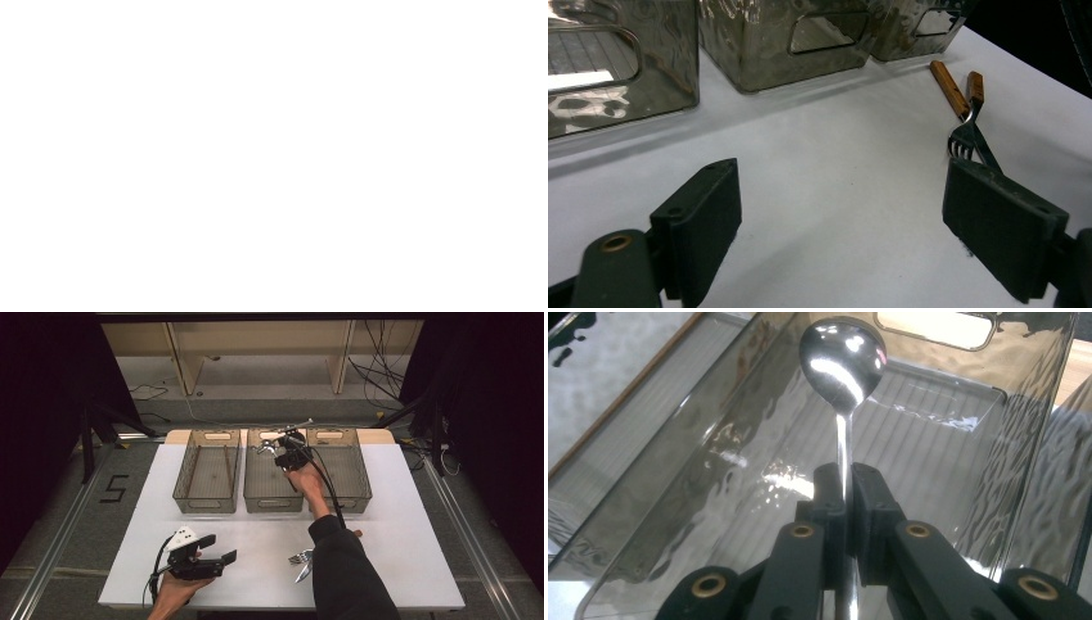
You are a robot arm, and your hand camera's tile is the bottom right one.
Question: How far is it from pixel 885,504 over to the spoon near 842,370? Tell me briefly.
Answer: Straight line: 46 millimeters.

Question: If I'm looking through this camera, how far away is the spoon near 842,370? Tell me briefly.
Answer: The spoon near 842,370 sits about 92 millimeters away.

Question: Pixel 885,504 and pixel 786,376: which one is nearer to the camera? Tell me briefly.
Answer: Pixel 885,504.

